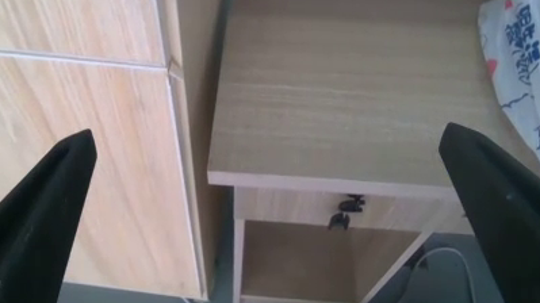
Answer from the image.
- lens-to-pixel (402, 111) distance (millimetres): 560
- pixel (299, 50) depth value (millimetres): 605
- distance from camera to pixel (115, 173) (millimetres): 583
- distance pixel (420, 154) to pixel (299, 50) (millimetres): 204
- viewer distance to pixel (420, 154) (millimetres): 525
